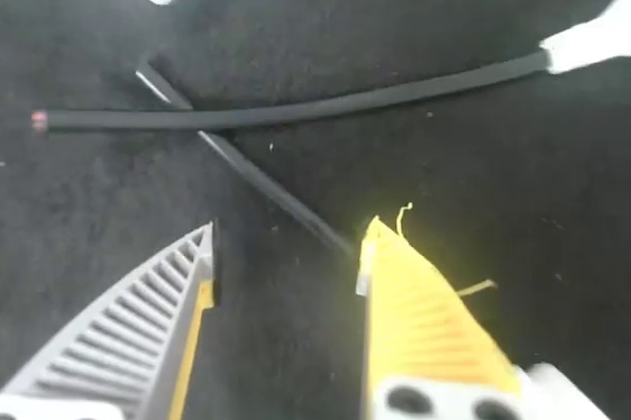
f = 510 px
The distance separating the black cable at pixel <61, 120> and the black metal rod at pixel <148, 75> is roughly 2.4 cm.
